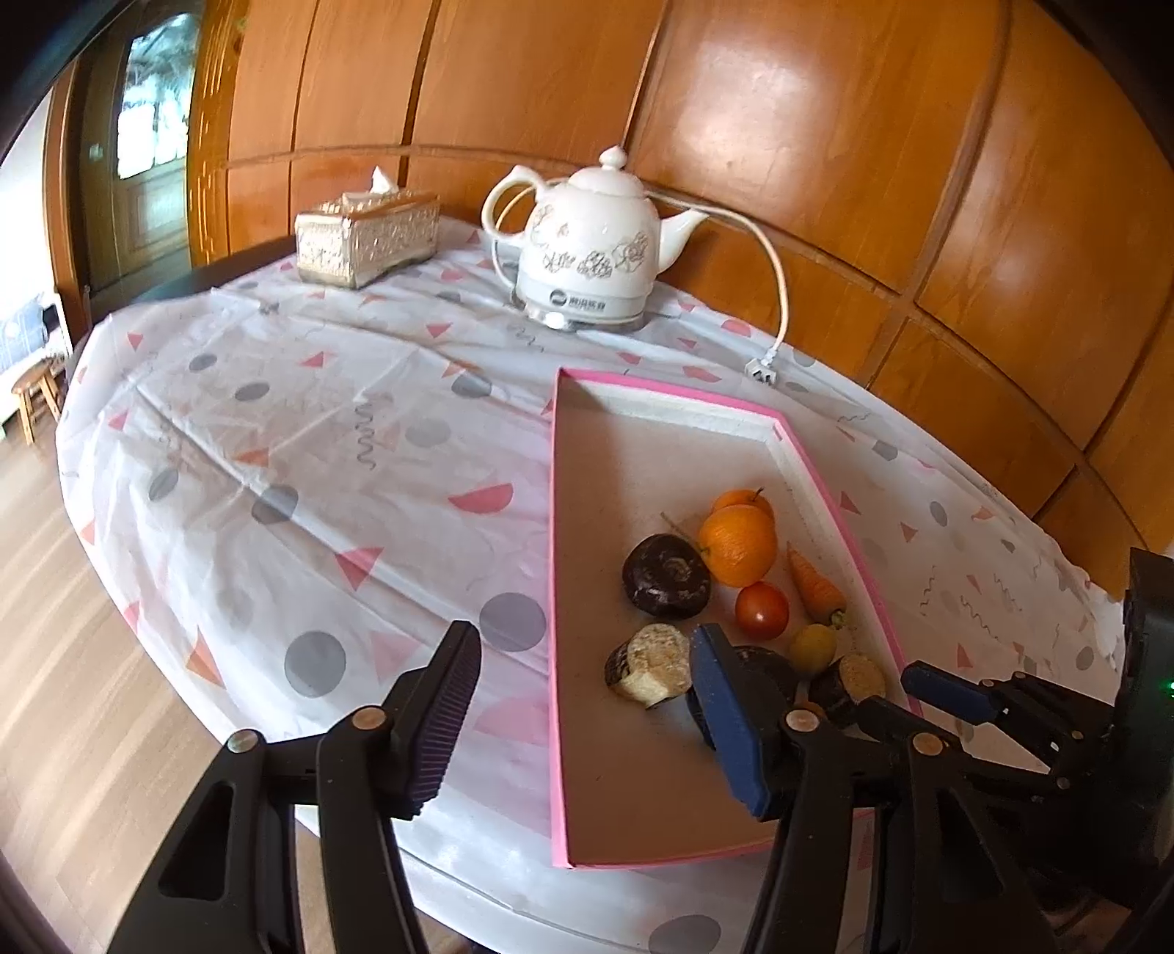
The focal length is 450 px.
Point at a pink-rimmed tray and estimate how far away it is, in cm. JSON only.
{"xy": [637, 787], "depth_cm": 15.7}
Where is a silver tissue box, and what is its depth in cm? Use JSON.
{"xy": [368, 233], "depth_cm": 40.3}
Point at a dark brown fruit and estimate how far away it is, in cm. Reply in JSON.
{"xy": [666, 577], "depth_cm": 20.7}
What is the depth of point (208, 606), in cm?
16.5
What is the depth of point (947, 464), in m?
0.433
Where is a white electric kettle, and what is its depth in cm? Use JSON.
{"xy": [596, 246], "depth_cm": 37.6}
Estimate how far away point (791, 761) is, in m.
0.068
